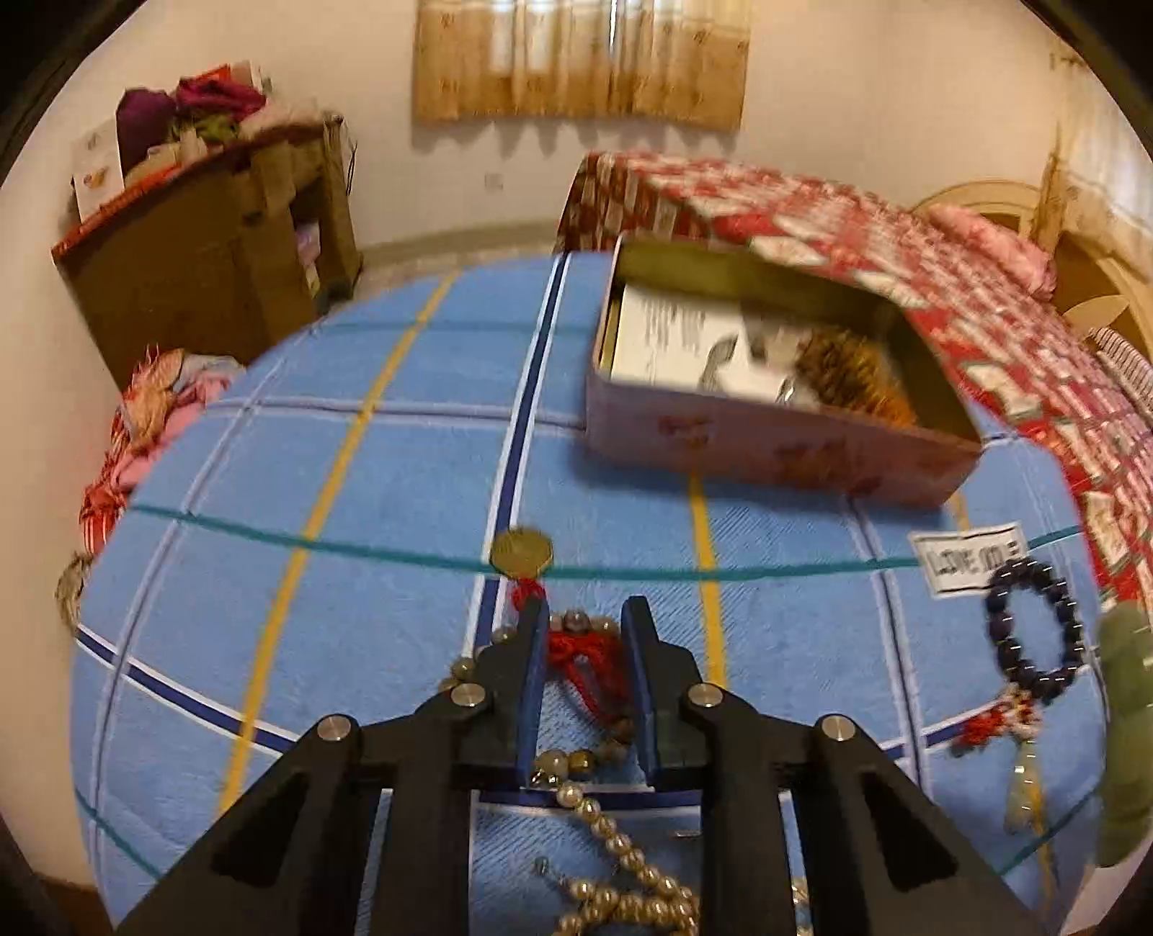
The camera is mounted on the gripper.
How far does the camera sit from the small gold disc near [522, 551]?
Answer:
approx. 0.161 m
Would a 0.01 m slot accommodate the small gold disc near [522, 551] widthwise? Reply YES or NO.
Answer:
NO
